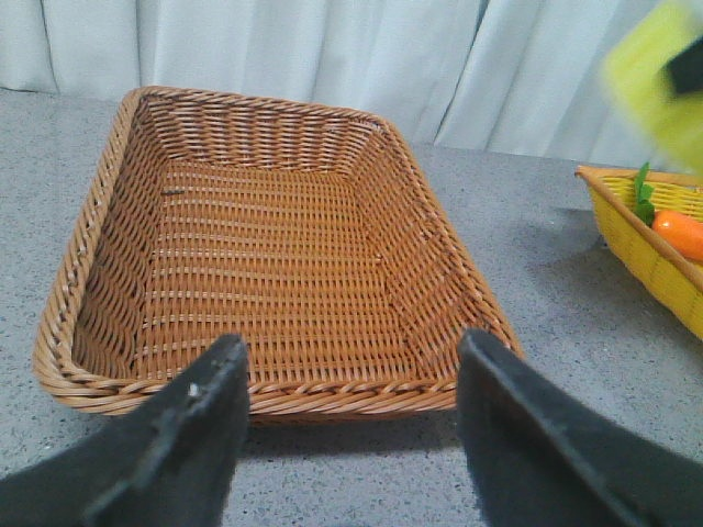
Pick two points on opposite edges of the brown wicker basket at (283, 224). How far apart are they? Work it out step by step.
Physical span ≈ 24.3 cm
Opposite edges: (68, 246), (475, 267)
Span in the image = √((475 − 68)² + (267 − 246)²) = 408 px
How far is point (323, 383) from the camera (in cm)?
25.3
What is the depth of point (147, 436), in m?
0.070
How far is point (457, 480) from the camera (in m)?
0.306
